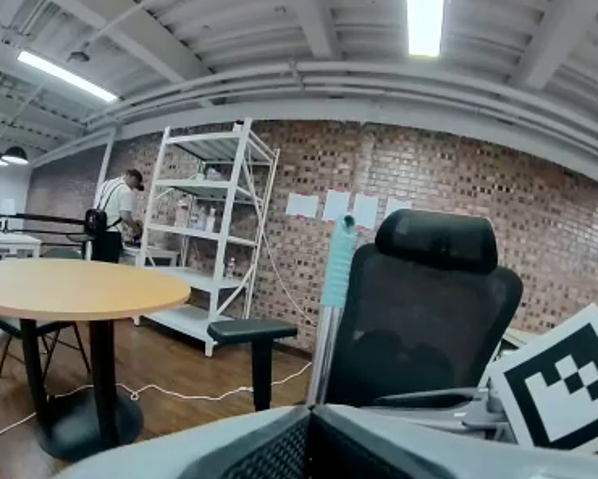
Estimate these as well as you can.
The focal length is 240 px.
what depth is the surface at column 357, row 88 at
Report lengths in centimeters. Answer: 218.0 centimeters
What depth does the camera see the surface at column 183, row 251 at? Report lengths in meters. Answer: 2.895 meters
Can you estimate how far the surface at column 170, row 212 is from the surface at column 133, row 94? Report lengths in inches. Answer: 86.3 inches
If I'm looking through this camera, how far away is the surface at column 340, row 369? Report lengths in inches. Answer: 26.3 inches
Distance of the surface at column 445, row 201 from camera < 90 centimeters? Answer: nope
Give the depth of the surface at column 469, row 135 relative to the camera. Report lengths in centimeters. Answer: 205.9 centimeters
